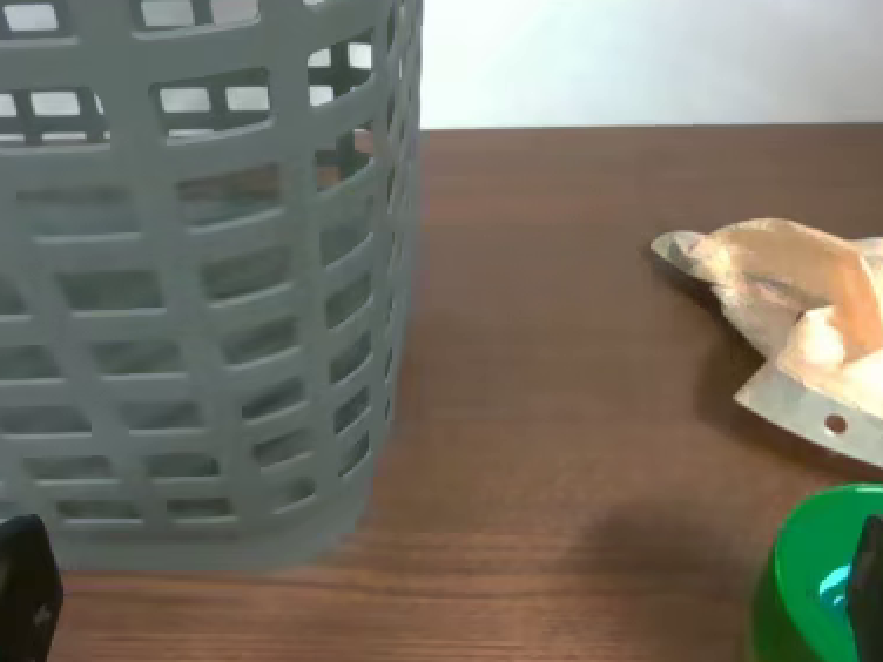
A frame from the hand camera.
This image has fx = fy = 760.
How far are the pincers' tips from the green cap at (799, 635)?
11.4 cm

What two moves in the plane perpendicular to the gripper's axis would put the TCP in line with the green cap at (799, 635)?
right: 7.5 cm and down: 7.1 cm

